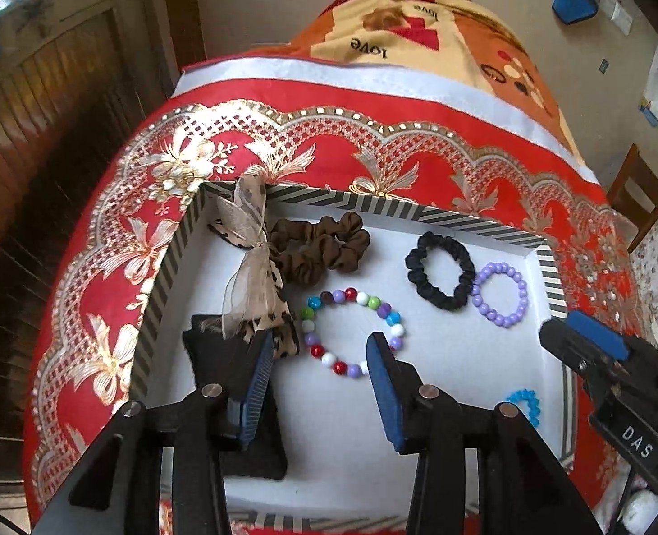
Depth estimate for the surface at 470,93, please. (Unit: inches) 10.8
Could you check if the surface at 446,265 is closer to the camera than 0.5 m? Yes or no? yes
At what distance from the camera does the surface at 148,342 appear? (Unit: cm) 14.5
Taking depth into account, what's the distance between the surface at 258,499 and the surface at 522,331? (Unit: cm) 25.0
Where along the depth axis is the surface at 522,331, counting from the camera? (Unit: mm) 204
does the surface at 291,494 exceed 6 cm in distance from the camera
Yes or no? yes
